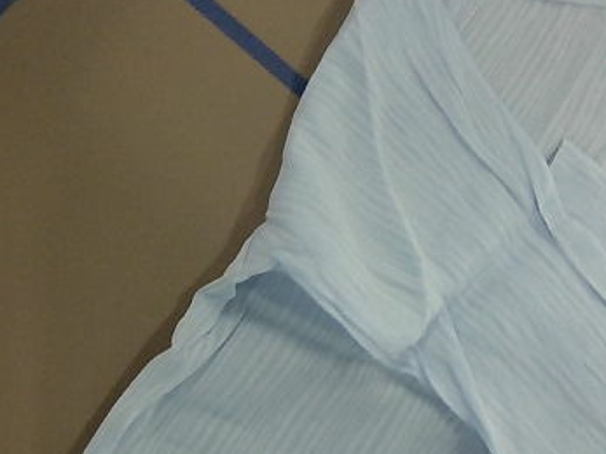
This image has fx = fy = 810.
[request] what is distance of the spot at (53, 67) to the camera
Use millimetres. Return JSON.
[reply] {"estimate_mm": 368}
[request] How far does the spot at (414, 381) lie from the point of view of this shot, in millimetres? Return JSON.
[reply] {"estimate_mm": 405}
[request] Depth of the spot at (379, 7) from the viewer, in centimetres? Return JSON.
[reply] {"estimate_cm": 42.9}
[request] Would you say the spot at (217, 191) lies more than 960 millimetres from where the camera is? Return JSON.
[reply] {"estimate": false}
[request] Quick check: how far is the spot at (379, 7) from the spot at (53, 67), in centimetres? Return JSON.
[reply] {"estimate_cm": 17.1}
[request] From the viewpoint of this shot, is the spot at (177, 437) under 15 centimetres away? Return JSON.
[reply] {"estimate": false}
